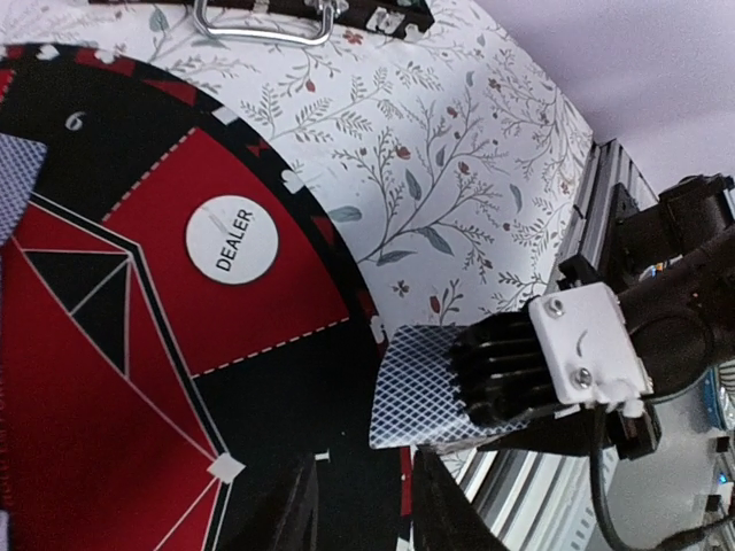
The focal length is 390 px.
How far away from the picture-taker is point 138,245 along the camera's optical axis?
0.550ft

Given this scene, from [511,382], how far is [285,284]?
126 mm

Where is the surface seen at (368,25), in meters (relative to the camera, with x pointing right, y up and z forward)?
(0.004, 0.205, 0.284)

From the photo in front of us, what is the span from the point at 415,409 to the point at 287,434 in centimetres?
6.7

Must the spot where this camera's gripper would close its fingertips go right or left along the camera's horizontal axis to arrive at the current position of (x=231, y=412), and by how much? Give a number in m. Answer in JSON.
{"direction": "left", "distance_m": 0.062}

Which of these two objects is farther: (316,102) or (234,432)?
(316,102)

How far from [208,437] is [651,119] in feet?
2.12

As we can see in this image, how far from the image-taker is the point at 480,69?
1.174 feet

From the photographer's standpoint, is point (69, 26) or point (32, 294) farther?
point (69, 26)

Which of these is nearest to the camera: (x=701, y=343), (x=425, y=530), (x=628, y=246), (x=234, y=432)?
(x=425, y=530)

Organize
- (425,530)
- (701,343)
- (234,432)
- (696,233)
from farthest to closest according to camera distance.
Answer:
1. (696,233)
2. (234,432)
3. (701,343)
4. (425,530)

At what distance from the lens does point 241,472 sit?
159 millimetres

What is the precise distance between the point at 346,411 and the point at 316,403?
0.055 feet

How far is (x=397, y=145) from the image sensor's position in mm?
266

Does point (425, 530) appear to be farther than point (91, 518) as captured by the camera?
No

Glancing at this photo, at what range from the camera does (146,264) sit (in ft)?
0.55

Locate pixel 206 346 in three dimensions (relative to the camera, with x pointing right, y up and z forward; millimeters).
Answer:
(-73, -35, 170)

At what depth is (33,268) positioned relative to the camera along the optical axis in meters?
0.14

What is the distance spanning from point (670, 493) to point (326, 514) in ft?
1.49

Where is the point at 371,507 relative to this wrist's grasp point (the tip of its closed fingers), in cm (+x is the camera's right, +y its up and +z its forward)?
(0.4, -7.3, 8.7)

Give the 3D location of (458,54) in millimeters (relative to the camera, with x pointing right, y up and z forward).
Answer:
(96, 219, 348)

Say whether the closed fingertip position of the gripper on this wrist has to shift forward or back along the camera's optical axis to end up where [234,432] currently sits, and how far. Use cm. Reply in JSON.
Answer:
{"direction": "forward", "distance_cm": 7.0}

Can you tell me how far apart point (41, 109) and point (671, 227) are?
51.4cm

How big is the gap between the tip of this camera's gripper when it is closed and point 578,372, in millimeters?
69

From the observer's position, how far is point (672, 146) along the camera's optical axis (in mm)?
452

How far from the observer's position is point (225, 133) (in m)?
0.21

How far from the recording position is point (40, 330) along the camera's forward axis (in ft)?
0.44
